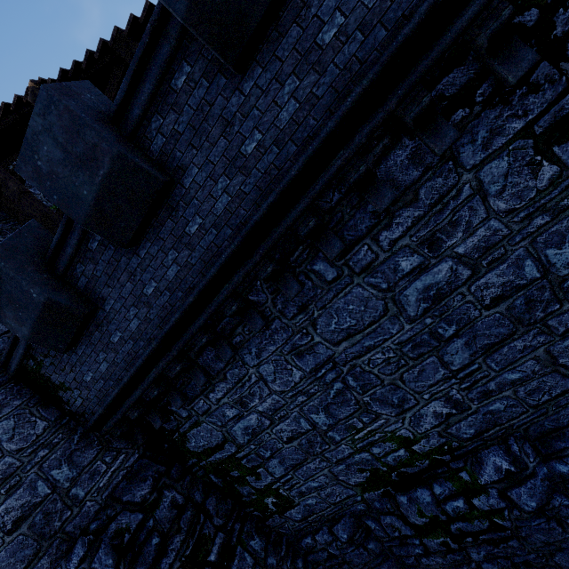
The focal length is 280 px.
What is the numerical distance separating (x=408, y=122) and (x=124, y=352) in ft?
20.6

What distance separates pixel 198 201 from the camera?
426 cm

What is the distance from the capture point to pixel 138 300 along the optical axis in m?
5.18

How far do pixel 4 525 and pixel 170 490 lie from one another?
9.99 ft

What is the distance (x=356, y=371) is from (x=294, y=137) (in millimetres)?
4173

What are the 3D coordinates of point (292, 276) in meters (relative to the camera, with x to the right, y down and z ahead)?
(0.14, -0.14, 4.87)

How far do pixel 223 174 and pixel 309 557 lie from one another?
9.70 meters

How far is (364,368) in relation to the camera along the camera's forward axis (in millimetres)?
5398

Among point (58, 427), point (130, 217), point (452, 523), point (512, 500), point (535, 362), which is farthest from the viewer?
point (58, 427)

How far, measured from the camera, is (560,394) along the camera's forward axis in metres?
4.84

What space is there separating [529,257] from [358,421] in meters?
4.22

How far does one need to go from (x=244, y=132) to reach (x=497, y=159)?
3.38 meters

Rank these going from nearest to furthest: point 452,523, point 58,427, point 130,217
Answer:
point 130,217 < point 452,523 < point 58,427

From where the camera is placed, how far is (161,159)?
163 inches

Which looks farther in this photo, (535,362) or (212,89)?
(535,362)

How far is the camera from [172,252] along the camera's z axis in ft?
15.4

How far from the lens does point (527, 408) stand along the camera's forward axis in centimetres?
506

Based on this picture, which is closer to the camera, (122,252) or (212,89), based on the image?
(212,89)

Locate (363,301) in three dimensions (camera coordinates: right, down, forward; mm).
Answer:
(1355, 298, 4898)

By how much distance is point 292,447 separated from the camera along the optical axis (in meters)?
6.57

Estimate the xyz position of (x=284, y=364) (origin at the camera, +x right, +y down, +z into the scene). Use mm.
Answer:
(9, 1618, 5723)

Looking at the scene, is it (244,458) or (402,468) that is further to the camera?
(244,458)

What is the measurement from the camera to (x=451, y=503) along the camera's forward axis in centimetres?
567
